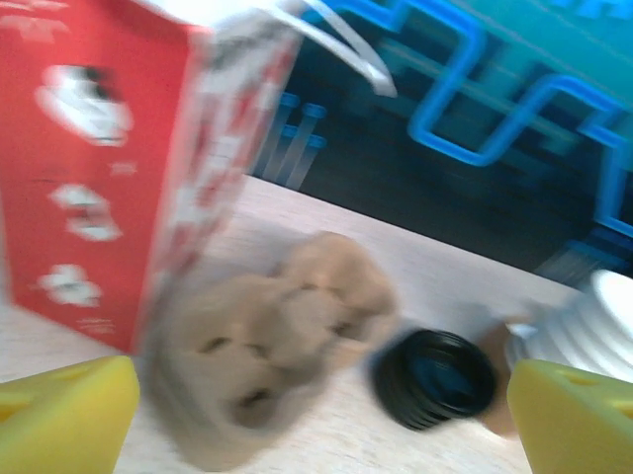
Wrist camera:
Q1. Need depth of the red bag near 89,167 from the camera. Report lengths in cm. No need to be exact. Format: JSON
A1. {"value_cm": 21}

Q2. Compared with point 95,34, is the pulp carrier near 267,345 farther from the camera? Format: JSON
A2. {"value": true}

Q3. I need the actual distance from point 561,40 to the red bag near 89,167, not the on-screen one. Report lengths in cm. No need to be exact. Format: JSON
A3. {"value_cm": 51}

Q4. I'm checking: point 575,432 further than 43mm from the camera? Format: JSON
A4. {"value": true}

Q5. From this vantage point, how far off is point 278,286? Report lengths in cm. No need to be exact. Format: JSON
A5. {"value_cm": 30}

